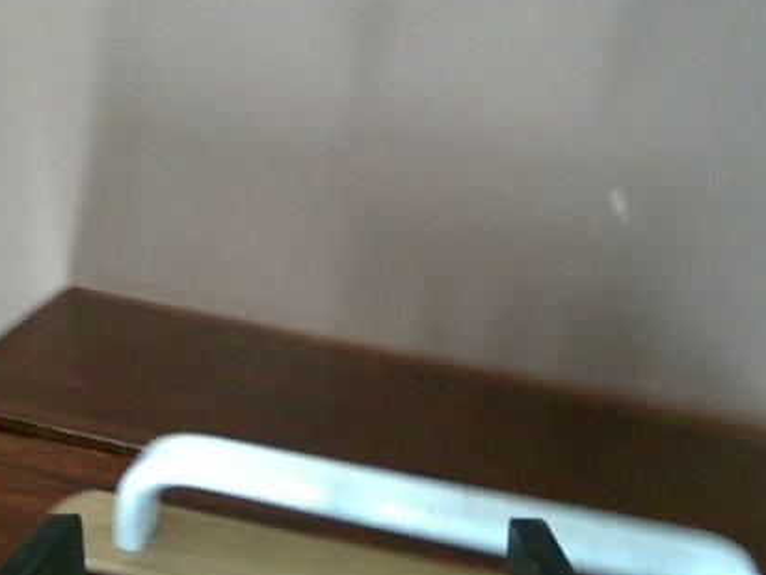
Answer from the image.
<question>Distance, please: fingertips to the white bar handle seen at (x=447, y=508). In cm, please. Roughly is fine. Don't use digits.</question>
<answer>Four centimetres.</answer>
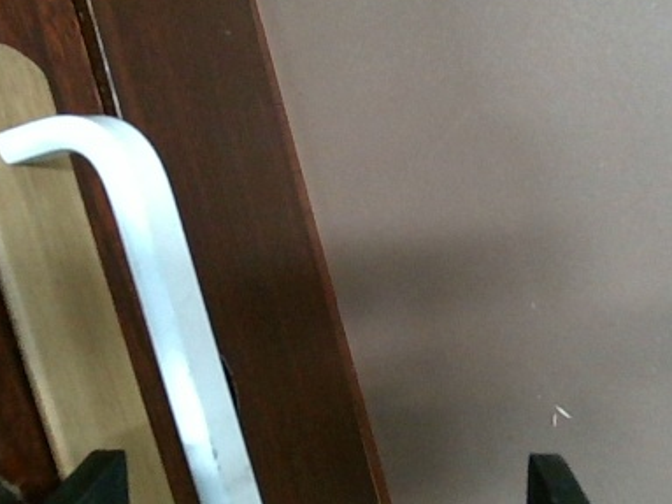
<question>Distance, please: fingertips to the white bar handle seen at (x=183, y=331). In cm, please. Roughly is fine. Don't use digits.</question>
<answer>Five centimetres.</answer>
